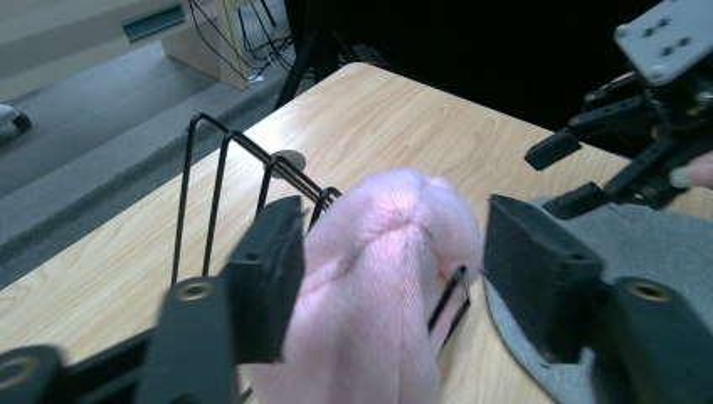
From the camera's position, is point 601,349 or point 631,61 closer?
point 601,349

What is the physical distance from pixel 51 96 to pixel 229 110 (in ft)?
2.54

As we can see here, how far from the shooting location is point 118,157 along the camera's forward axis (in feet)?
4.24

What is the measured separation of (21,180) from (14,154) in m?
0.17

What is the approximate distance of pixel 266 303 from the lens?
73mm

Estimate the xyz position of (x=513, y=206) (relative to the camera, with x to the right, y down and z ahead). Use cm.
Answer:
(4.0, 0.1, 9.3)

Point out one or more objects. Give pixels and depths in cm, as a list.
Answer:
- pink hat (396, 244): 11.6 cm

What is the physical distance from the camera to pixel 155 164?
49.98 inches

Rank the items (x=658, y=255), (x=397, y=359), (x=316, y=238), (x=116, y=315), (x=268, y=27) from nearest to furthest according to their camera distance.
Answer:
(x=397, y=359), (x=316, y=238), (x=116, y=315), (x=658, y=255), (x=268, y=27)

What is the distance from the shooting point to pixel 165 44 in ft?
5.65

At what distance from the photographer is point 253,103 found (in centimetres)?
152.0

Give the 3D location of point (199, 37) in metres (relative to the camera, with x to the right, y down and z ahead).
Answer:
(-0.657, -0.682, 1.508)

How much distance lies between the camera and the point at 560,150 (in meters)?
0.30

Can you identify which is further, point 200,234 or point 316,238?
point 200,234

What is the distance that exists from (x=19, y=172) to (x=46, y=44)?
50.7 cm

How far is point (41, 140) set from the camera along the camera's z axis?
1.35 meters

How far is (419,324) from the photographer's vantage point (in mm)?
110

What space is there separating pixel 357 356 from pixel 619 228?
35.5 centimetres
